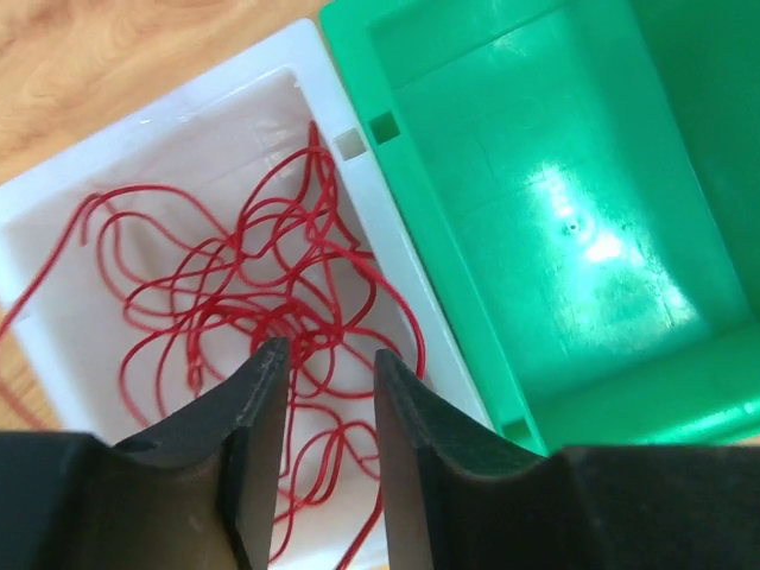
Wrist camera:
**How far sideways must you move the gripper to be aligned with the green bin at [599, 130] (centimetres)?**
It comes to 10.2 centimetres to the right.

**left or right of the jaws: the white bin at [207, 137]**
Going by the photo, left.

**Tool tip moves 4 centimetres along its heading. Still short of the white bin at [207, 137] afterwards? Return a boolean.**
true

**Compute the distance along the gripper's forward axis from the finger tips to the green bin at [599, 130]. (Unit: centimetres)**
Roughly 9.4 centimetres ahead of the tips.

